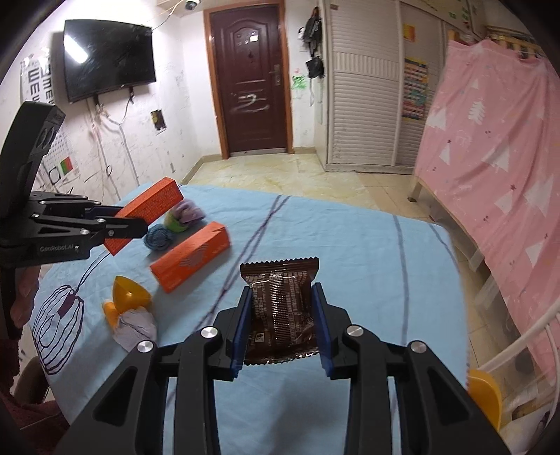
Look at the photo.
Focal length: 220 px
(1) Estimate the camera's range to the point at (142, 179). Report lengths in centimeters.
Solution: approx. 132.3cm
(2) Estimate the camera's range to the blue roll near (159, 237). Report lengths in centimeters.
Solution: approx. 22.7cm
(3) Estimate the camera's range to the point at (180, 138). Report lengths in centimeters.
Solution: approx. 189.1cm
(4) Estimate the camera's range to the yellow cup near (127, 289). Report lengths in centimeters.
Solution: approx. 15.8cm
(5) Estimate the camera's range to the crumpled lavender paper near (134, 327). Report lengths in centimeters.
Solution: approx. 13.2cm
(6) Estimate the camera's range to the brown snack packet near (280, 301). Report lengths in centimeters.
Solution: approx. 11.4cm
